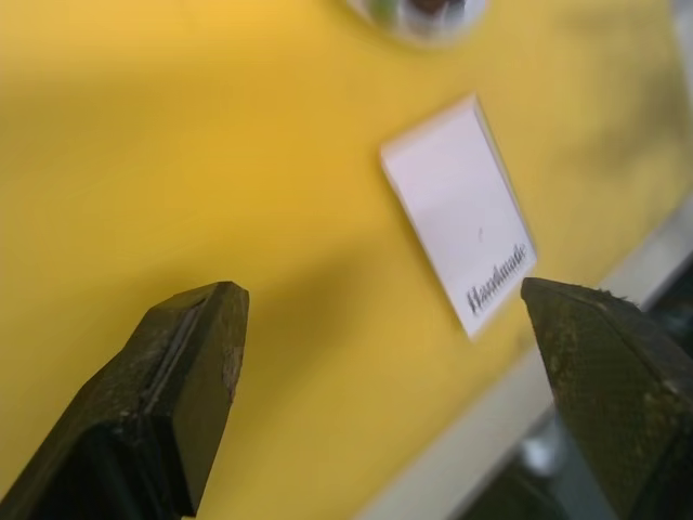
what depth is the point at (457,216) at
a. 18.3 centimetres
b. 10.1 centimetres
a.
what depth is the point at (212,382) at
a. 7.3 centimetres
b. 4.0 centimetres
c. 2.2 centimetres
a.
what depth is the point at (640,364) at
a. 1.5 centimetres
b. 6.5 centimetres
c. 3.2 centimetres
b.
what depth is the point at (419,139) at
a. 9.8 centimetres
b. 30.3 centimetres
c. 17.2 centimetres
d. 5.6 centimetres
c.
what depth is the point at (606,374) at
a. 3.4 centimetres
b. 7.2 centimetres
b.
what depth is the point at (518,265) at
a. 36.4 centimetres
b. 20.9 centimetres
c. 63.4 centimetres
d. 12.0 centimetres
b.
